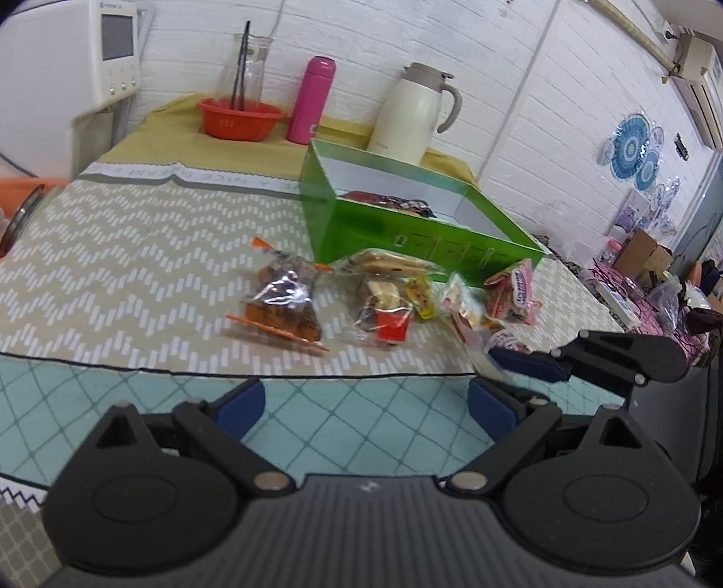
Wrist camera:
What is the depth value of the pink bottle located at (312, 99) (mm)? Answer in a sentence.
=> The camera sees the pink bottle located at (312, 99) at a depth of 600 mm.
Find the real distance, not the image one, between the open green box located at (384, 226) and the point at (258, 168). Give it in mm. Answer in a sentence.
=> The segment joining the open green box located at (384, 226) and the point at (258, 168) has a length of 274 mm.
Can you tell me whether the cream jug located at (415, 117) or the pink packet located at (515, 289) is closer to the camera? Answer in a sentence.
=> From the camera's viewpoint, the closer of the cream jug located at (415, 117) and the pink packet located at (515, 289) is the pink packet.
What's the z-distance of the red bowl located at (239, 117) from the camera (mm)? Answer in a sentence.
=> The distance from the camera to the red bowl located at (239, 117) is 501 mm.
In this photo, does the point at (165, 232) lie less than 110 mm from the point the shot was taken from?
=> No
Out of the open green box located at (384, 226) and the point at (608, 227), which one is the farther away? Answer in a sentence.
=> From the camera's viewpoint, the farther of the open green box located at (384, 226) and the point at (608, 227) is the point at (608, 227).
